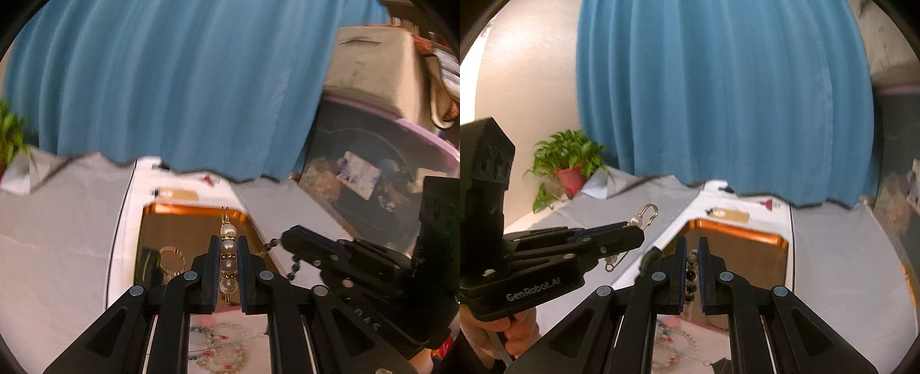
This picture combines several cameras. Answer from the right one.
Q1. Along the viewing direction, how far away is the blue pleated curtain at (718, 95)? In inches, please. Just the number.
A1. 20.5

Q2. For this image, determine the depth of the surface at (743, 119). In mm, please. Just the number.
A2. 462

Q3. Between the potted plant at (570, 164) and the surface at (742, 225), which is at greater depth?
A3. potted plant at (570, 164)

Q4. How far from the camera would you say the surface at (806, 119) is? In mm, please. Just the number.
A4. 364

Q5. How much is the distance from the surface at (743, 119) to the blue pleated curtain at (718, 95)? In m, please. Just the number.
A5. 0.141

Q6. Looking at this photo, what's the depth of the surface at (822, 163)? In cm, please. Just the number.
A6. 39.0

